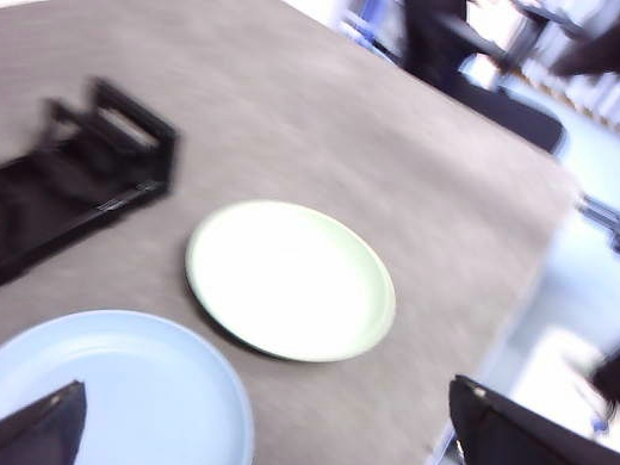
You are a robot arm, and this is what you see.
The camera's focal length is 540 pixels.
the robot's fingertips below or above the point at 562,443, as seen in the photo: above
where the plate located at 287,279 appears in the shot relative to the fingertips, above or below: above
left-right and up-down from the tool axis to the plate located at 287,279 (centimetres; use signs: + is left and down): [-1.9, 11.1]
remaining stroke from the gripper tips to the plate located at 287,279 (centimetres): 39.6
